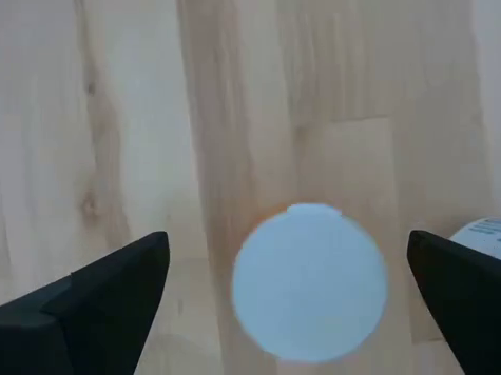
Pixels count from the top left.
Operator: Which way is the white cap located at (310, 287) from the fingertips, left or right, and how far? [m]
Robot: Right by 0.005m
